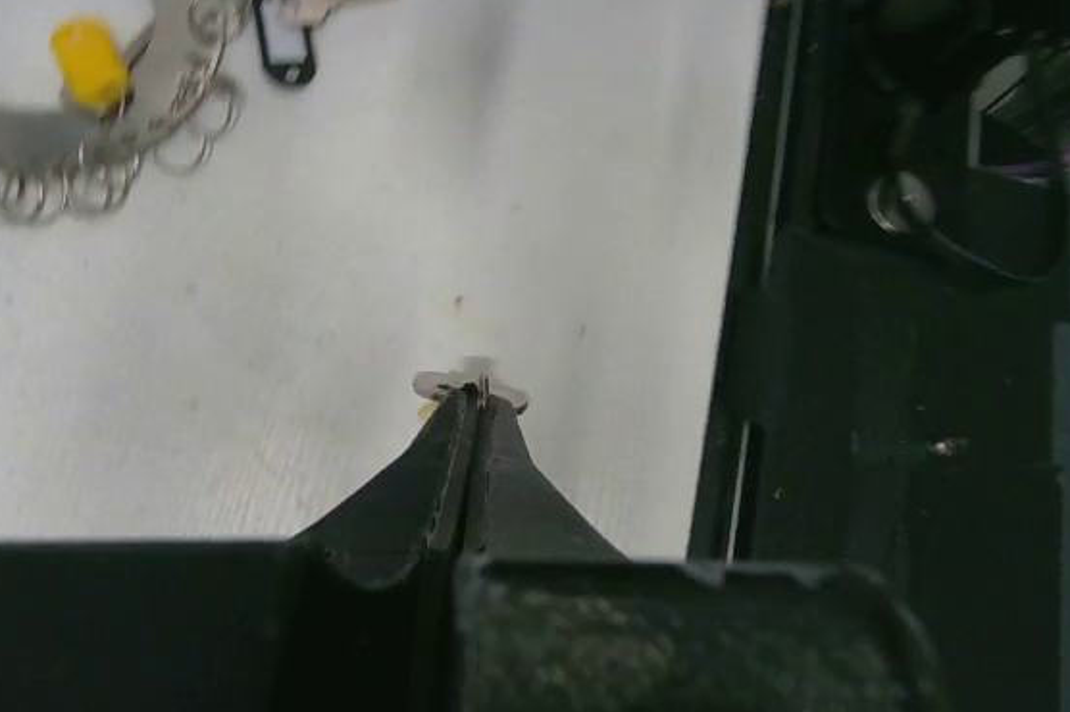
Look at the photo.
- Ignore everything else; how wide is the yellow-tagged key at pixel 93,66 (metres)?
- 0.023 metres.
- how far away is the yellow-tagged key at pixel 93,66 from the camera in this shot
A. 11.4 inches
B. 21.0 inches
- A
